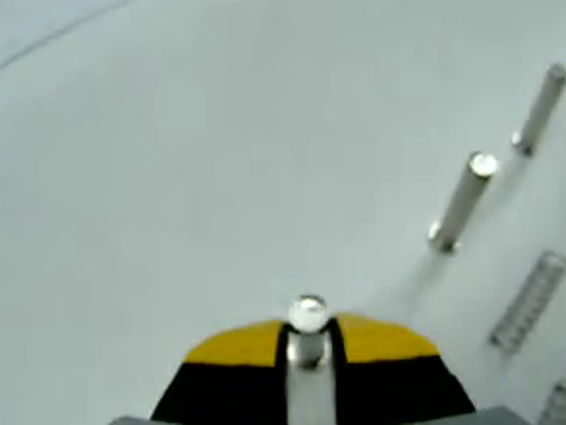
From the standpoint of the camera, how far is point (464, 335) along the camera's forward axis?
0.528 ft

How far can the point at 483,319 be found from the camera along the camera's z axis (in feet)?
0.537

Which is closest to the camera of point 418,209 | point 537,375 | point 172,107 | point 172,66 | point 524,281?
point 537,375

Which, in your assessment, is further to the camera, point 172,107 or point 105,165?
point 172,107

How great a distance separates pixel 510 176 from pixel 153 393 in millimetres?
208

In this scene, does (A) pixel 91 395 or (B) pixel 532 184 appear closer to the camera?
(A) pixel 91 395

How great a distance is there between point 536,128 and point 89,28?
35.7cm

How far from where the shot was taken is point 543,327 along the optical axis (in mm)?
156

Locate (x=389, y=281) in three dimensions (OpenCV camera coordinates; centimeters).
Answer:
(4.7, 3.2, 17.9)

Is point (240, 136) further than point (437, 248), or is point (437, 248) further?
point (240, 136)

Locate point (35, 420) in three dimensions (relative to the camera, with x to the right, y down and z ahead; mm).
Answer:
(-111, 102, 146)

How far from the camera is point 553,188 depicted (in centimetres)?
19.4

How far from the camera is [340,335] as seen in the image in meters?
0.100

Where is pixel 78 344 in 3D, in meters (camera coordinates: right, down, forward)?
(-0.094, 0.066, 0.168)

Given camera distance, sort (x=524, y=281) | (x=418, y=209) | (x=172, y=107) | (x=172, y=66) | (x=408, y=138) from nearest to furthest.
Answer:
(x=524, y=281) → (x=418, y=209) → (x=408, y=138) → (x=172, y=107) → (x=172, y=66)

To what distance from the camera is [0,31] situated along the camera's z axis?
0.331m

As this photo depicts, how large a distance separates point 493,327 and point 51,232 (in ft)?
0.736

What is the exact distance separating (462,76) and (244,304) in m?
0.202

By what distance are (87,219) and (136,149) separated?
52 mm

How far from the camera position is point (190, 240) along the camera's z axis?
19.6cm

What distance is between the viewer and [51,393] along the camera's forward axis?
0.154m

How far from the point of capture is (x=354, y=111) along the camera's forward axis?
0.772 ft

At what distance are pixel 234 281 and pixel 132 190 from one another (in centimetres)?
7.9
